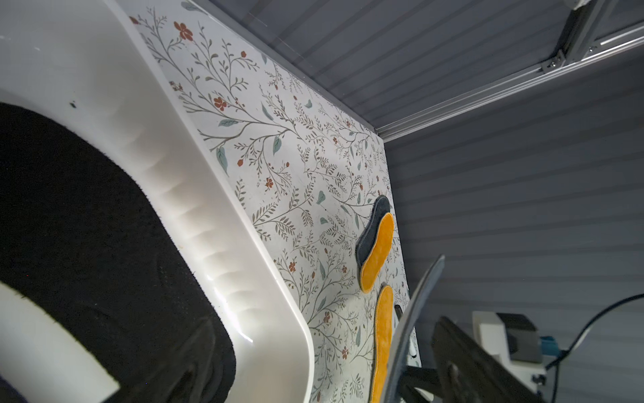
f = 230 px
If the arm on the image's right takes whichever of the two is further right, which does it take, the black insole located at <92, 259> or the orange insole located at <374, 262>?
the orange insole
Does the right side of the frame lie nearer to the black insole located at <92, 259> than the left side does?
no
